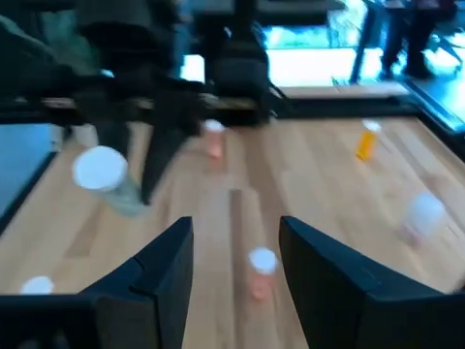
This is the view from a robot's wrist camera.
<question>With respect to the gripper, is the pink bottle near [262, 257] located on the left or on the right?</question>
<answer>Right.</answer>
<question>Along the gripper frame's vertical axis, how far is the pink bottle near [262, 257] from where the gripper points?</question>
<answer>13.3 centimetres down.</answer>
